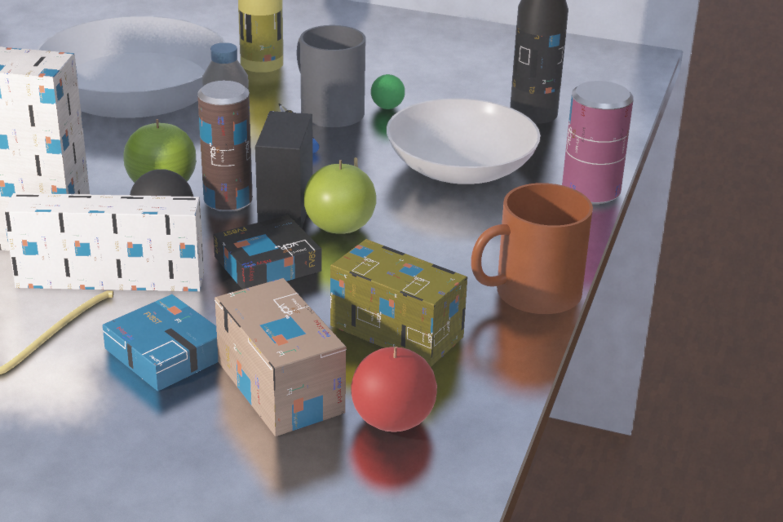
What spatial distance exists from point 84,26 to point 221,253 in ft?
1.845

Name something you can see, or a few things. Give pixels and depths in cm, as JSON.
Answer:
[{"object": "mug", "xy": [539, 250], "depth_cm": 125.4}, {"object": "pan", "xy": [136, 64], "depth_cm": 175.1}]

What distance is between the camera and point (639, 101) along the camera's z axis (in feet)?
5.587

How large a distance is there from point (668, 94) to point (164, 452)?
929 mm

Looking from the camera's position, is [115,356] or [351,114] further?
[351,114]

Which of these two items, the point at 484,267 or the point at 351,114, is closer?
the point at 484,267

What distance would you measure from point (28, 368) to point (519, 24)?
725mm

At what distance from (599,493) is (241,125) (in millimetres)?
984

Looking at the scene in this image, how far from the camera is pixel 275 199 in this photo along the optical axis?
139.0cm

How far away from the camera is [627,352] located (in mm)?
2127

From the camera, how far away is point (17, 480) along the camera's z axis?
1.072 metres

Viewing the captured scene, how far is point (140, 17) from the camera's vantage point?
178.1 cm

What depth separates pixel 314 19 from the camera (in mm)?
1907

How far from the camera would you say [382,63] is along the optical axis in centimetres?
178.3

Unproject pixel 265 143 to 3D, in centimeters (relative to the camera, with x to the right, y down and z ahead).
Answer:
(-12.8, -11.9, 136.3)

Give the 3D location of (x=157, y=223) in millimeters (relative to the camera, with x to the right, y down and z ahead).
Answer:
(-221, -35, 1267)

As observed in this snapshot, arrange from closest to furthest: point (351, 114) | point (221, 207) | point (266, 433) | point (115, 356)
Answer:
point (266, 433)
point (115, 356)
point (221, 207)
point (351, 114)

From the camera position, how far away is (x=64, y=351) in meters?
1.220
